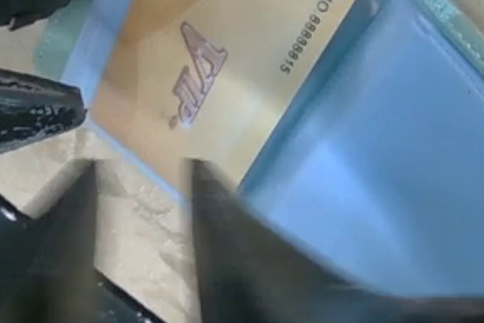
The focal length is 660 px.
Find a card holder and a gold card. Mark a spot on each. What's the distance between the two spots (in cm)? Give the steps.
Card holder: at (417, 164), depth ≈ 15.2 cm
Gold card: at (235, 14), depth ≈ 17.2 cm
Offset across the image ≈ 5.4 cm
Depth offset = 17.2 − 15.2 = 2.0 cm
Distance = √(offset across the image² + depth offset²) = √(5.4² + 2.0²) = 5.8 cm
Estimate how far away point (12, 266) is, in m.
0.084
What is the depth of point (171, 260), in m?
0.238
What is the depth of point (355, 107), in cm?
16.4
